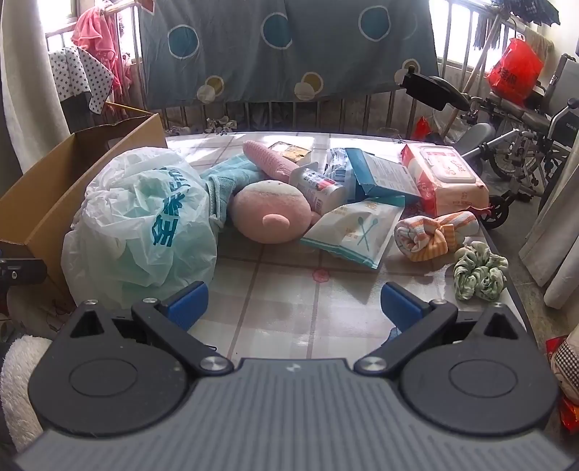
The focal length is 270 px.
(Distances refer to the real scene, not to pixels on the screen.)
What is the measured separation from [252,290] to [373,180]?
0.725ft

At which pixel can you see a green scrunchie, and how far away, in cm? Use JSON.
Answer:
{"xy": [478, 272], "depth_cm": 26.6}

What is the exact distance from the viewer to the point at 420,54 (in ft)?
3.827

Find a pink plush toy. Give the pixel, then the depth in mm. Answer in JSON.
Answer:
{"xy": [271, 214], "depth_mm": 314}

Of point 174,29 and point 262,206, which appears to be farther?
point 174,29

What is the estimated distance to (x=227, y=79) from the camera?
1.463 m

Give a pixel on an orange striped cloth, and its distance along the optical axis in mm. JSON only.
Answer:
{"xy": [431, 232], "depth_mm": 312}

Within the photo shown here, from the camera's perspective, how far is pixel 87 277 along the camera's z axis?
0.731 feet

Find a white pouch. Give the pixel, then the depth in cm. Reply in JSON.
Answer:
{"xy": [355, 232], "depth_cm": 31.7}

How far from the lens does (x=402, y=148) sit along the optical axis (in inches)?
21.48

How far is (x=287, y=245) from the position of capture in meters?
0.352

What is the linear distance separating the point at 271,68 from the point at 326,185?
52.76 inches

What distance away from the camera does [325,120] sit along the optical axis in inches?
63.35

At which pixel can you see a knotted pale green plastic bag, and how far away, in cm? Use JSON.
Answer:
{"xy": [145, 225], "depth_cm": 20.7}

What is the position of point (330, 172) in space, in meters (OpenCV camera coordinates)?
(0.056, -0.076, 0.397)

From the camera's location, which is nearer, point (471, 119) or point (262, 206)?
point (262, 206)

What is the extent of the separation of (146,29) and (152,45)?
0.141m

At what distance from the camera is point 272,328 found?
265 mm

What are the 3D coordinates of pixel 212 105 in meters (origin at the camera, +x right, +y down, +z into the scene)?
(-0.536, -0.786, 1.622)

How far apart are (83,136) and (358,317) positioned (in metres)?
0.744

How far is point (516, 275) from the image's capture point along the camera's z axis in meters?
0.770

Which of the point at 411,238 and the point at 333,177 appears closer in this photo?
the point at 411,238

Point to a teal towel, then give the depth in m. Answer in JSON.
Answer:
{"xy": [232, 178], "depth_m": 0.334}
